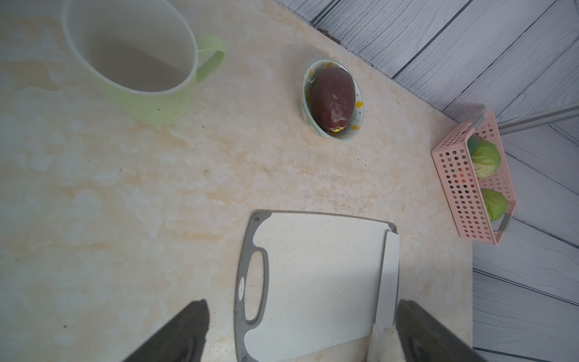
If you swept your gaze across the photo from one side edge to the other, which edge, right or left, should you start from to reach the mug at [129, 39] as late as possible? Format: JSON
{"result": "right"}

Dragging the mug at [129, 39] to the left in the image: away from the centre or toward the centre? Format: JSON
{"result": "away from the centre"}

